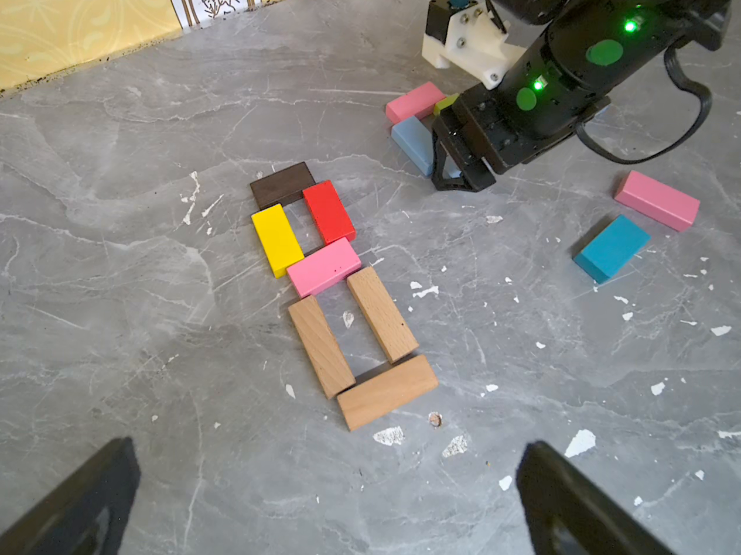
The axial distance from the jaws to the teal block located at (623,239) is 24 cm.
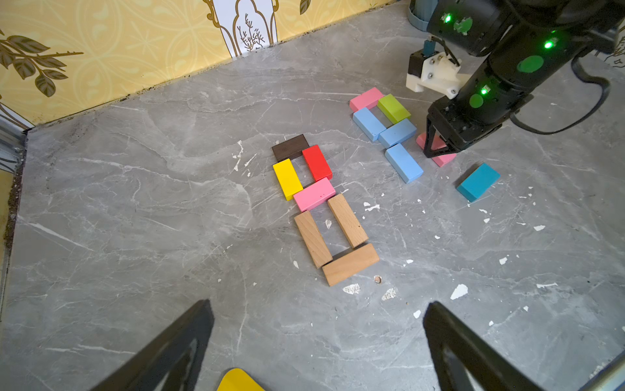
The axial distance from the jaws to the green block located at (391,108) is 35 cm.
